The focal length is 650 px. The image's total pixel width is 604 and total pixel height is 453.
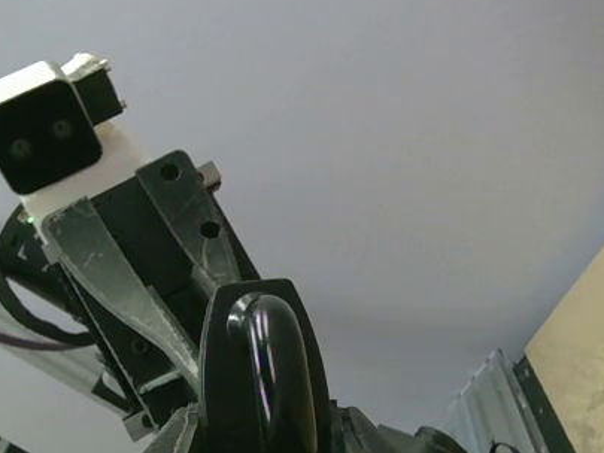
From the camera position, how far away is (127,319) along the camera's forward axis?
0.222m

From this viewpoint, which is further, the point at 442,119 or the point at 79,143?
the point at 442,119

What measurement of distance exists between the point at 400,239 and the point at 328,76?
195 millimetres

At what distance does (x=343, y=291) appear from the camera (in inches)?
29.92

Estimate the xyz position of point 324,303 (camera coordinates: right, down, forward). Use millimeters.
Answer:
(26, 92, 766)

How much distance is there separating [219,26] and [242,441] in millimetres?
652

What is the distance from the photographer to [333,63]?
0.694m

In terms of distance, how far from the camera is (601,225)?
70.5 centimetres

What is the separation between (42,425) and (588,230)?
0.868 meters

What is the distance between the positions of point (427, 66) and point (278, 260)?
0.879ft

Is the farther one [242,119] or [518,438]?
[242,119]

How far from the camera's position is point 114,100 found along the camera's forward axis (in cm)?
26.6

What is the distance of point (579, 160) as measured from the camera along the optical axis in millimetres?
692

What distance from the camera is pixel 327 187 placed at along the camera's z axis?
2.392 feet

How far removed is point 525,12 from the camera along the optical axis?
664 millimetres

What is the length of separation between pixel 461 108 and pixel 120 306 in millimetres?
544

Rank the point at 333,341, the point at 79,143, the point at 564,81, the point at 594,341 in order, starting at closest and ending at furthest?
the point at 79,143, the point at 594,341, the point at 564,81, the point at 333,341

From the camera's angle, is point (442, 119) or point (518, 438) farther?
point (442, 119)

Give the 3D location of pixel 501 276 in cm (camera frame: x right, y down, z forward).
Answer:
(22.4, 5.7, 73.3)

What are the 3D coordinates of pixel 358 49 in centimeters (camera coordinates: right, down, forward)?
(5.8, -18.3, 68.9)

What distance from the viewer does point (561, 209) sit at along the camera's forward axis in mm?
706

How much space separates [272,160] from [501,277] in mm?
290

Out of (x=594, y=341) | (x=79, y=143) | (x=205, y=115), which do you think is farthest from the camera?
(x=205, y=115)
